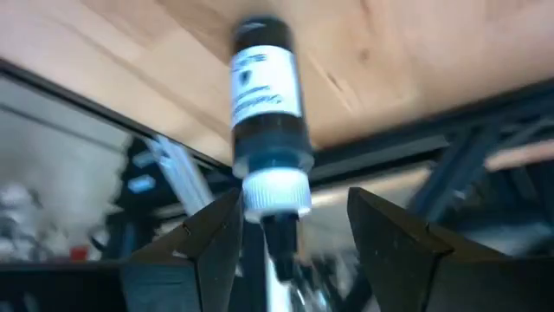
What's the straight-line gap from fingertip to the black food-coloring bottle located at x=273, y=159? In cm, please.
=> about 2.1 centimeters
